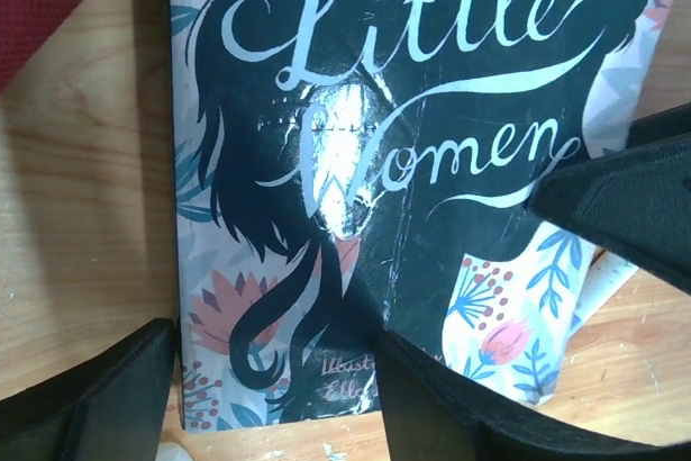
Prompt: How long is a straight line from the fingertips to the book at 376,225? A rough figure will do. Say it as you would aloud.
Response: five centimetres

